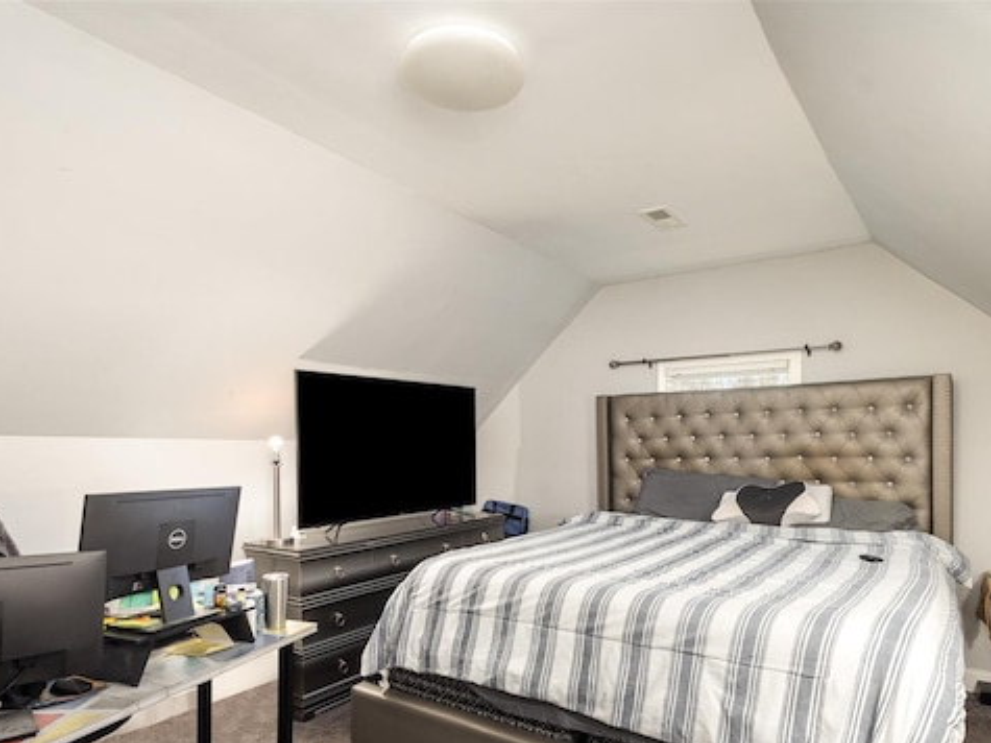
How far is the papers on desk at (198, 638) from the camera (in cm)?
201.7
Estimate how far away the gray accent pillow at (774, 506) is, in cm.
358.8
